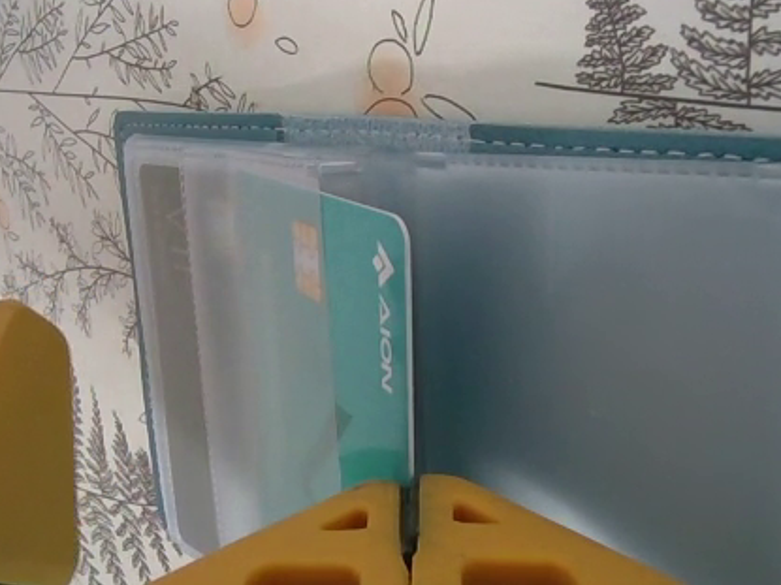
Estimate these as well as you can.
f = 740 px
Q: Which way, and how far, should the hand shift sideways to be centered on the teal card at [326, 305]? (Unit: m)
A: Left: 0.012 metres
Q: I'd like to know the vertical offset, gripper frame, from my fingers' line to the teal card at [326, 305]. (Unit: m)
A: Up: 0.016 metres
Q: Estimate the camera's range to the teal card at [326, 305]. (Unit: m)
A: 0.110 metres
